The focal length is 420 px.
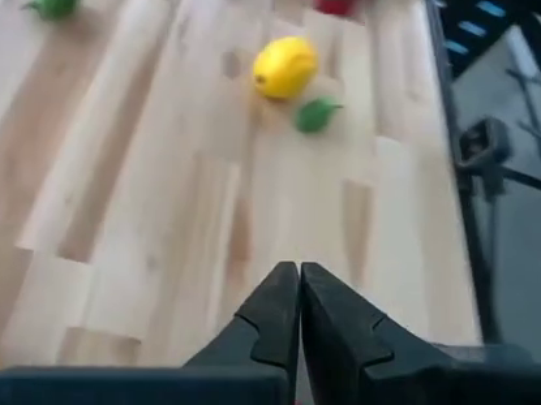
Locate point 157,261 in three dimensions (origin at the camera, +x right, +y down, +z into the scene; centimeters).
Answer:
(-7.7, 4.0, 28.4)

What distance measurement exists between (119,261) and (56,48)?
0.619 feet

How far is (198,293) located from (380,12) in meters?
0.450

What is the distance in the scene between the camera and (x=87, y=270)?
26.5cm

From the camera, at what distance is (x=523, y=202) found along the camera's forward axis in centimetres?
175.5

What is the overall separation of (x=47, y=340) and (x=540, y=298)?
5.616 feet

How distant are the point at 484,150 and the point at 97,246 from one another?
0.362 m

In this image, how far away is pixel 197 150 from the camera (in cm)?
34.0

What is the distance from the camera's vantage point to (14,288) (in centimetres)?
24.4

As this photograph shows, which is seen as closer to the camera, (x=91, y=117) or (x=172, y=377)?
(x=172, y=377)

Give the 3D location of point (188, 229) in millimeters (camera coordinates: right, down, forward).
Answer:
(-59, 20, 304)

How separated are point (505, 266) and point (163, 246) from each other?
1.564 meters

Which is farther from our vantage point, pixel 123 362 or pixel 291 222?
pixel 291 222

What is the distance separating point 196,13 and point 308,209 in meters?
0.229

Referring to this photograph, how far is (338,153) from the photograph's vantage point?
39.9 cm

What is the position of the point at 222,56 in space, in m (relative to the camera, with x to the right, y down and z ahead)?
(-0.046, -0.139, 0.403)

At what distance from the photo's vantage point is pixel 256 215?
0.331 m

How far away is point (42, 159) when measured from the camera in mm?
289

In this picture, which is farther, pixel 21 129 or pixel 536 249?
pixel 536 249

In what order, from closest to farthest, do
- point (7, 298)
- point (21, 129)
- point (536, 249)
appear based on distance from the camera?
point (7, 298) < point (21, 129) < point (536, 249)

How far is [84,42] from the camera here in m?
0.350

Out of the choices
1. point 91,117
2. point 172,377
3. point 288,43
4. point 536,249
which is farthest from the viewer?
point 536,249

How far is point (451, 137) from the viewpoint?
47.3 centimetres
